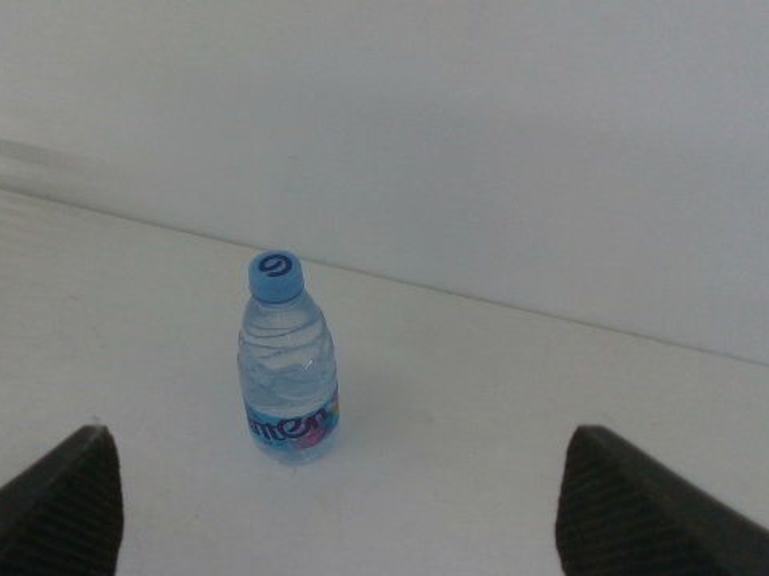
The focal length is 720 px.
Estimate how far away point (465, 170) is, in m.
0.559
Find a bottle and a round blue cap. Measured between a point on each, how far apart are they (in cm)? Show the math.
Bottle: at (285, 343), depth ≈ 43.4 cm
Round blue cap: at (274, 271), depth ≈ 41.2 cm
Gap in the image plane ≈ 4.3 cm
Depth gap = 43.4 - 41.2 = 2.2 cm
Distance = sqrt(gap in the image plane^2 + depth gap^2) = sqrt(4.3^2 + 2.2^2) = 4.8 cm
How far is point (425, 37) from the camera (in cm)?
49.5
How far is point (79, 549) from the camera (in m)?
0.100
